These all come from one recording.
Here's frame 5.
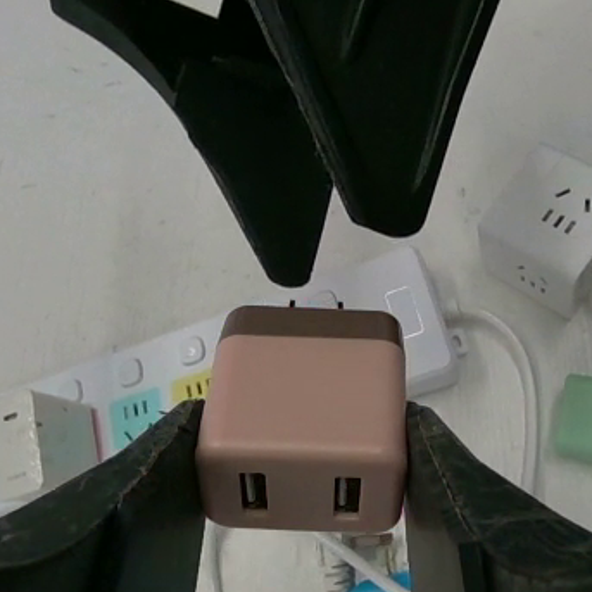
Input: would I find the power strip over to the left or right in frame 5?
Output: left
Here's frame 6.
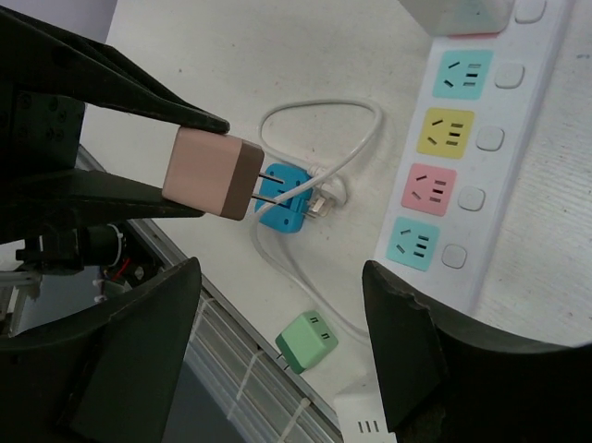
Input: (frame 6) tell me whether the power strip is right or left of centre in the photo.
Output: right
